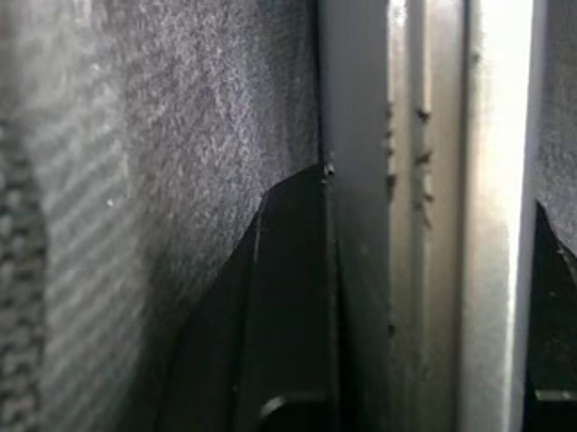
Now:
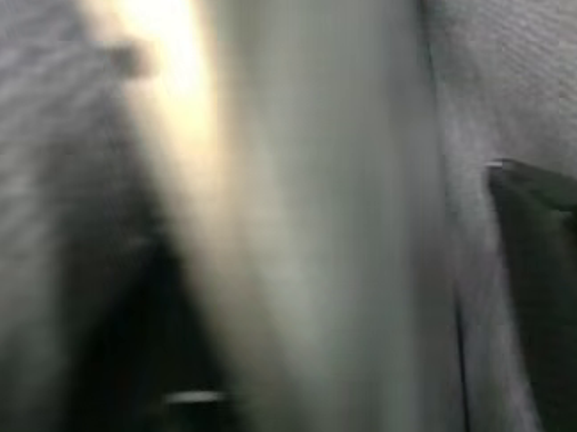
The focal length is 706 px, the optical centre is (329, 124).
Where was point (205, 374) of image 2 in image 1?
on the gripper
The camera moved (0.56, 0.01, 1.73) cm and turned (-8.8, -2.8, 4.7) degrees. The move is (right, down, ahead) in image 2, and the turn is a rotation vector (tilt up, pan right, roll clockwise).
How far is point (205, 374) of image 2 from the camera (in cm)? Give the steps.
Same point in image 1: it moves with the camera, so can't triangulate
Depth ≈ 6.9 cm
